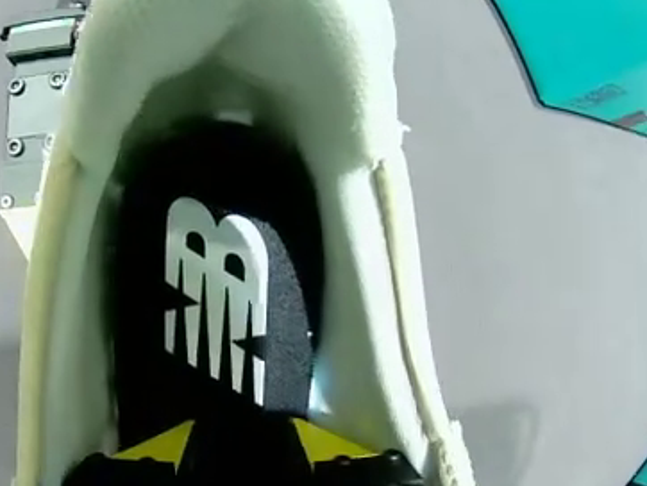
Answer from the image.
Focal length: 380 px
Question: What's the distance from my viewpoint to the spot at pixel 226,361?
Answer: 10 cm

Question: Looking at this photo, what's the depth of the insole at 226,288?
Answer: 10 cm

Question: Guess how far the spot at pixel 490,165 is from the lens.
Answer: 20 cm

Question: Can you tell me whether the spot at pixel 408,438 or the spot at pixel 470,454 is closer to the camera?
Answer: the spot at pixel 408,438

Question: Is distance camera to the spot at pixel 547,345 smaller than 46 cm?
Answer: yes

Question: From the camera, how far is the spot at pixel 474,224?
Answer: 19 cm

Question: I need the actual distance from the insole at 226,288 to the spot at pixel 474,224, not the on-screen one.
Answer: 15 cm

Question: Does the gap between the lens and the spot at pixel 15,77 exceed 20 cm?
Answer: no

